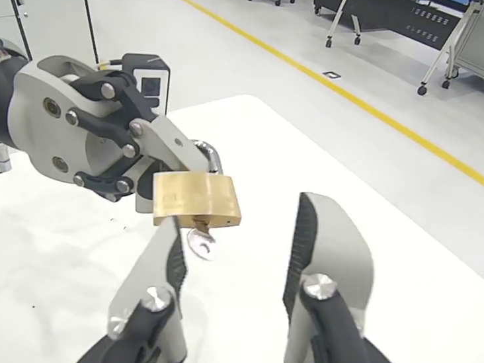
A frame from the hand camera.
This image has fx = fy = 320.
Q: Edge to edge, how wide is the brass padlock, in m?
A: 0.033 metres
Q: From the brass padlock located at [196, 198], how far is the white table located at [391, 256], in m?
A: 0.312 metres
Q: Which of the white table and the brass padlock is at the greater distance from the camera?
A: the white table
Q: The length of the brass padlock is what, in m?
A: 0.048 metres
